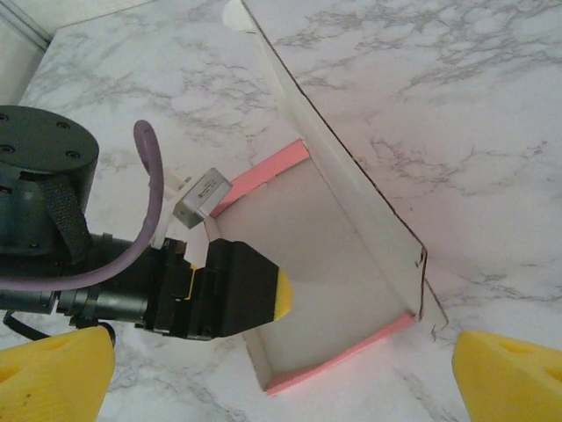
From the look of it, the spot at pixel (51,93) is 25.3 inches from the camera.
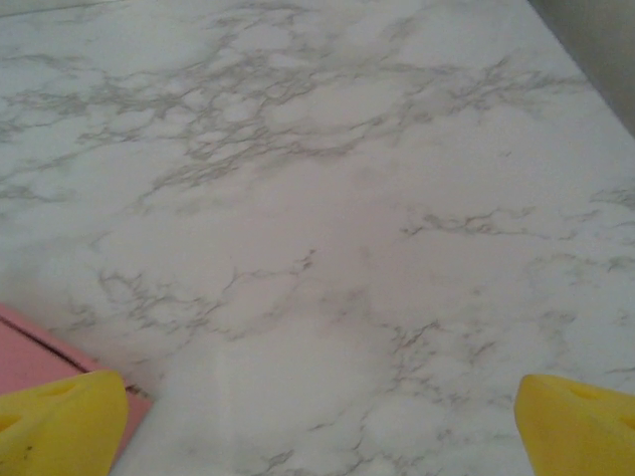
From the look of it, the spot at pixel (162,232) is 11.2 inches from the camera.
